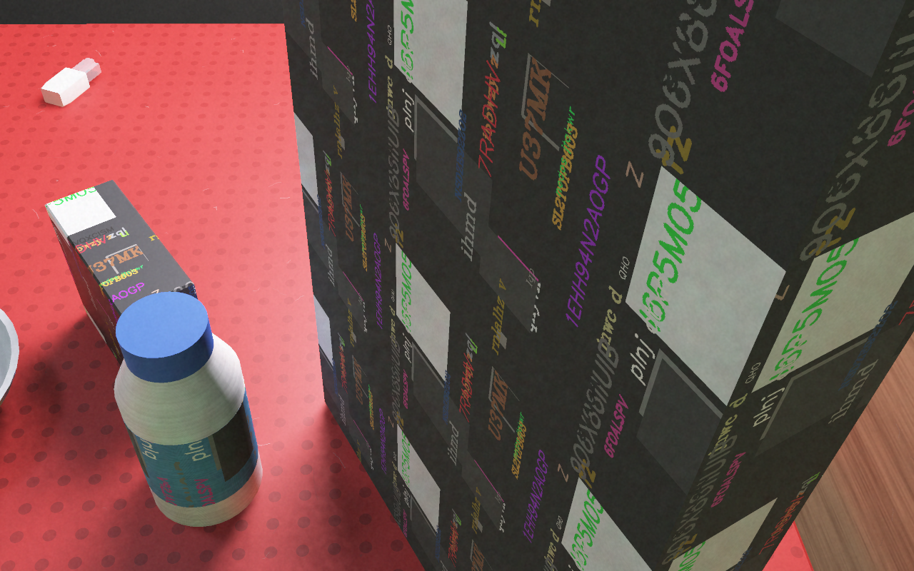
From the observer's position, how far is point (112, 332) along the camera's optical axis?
372mm

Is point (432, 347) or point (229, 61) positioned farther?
point (229, 61)

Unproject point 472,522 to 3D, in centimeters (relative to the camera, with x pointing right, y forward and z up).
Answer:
(0.5, 26.5, -7.2)

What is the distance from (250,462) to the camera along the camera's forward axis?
1.123 feet

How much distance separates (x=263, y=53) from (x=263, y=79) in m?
0.03

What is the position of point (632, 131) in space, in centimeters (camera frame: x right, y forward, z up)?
(2.7, 13.2, 2.3)

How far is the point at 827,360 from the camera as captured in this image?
0.480ft

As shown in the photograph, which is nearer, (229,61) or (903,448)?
(903,448)

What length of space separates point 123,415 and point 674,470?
0.22 metres

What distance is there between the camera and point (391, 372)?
0.934 ft

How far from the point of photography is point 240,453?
1.085ft

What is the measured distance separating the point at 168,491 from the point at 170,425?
0.04 meters

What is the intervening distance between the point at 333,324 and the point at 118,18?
1.609 feet

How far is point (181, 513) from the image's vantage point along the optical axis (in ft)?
1.11

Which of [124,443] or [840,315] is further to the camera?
[124,443]

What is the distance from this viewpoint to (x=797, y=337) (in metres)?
0.13

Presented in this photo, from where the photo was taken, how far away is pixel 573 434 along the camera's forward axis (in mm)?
184

